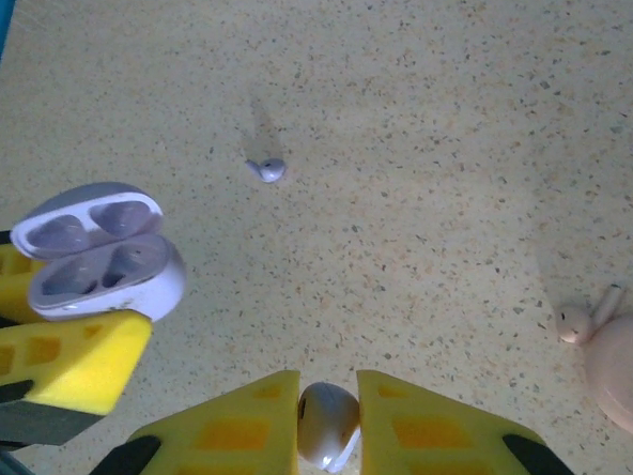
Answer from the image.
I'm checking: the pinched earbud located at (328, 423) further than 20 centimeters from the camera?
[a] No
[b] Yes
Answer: [a] No
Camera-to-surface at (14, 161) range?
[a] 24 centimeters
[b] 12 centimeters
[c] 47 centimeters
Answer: [c] 47 centimeters
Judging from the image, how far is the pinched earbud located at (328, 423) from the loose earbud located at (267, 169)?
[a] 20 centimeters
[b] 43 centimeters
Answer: [a] 20 centimeters
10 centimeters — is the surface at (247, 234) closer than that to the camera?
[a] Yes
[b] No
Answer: [b] No
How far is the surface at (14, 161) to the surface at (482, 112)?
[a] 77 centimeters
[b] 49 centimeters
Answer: [b] 49 centimeters
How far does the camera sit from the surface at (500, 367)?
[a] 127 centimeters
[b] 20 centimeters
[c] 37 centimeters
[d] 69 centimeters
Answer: [b] 20 centimeters
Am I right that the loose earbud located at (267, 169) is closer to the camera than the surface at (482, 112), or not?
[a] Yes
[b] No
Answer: [b] No
